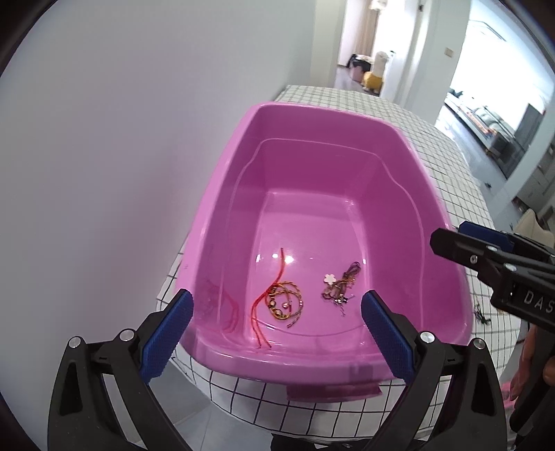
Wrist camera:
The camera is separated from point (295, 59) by 88.9 cm.
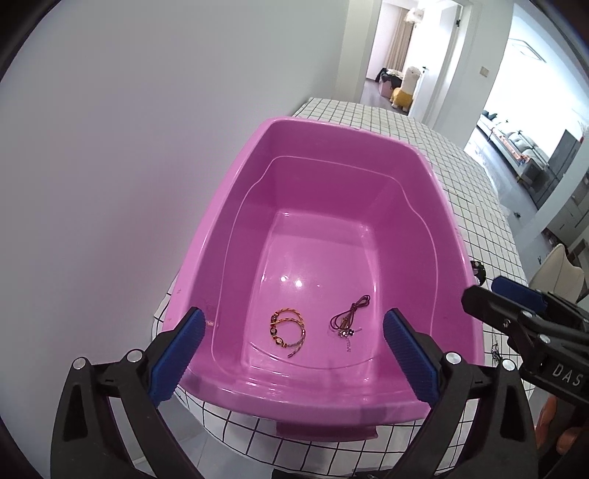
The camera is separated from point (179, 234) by 33.5 cm.
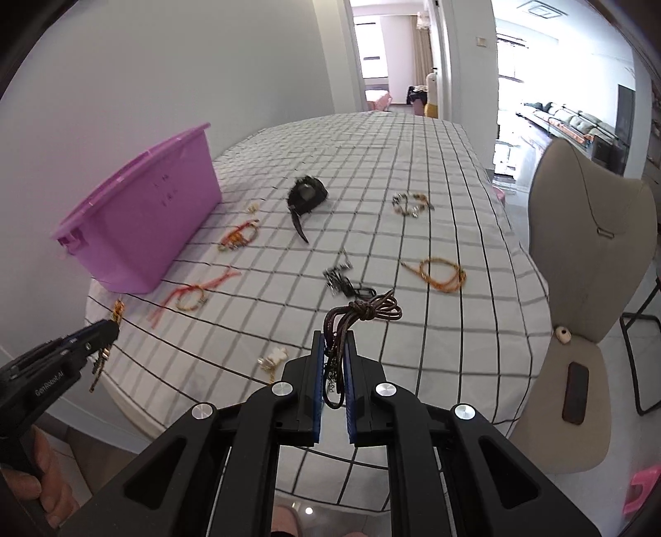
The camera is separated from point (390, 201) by 41.0 cm.
